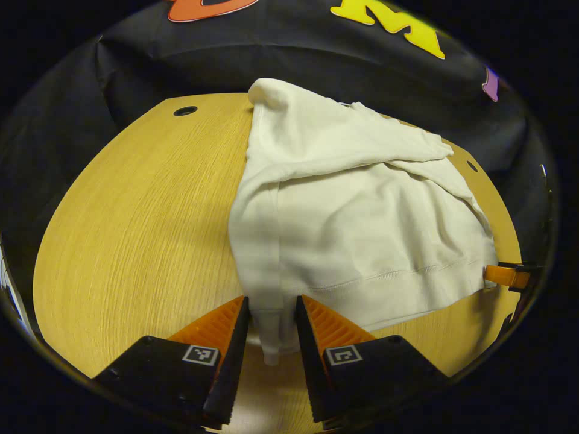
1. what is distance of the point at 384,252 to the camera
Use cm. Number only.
15.4
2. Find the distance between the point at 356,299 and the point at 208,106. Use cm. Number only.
45.4
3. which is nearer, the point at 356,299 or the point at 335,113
point at 356,299
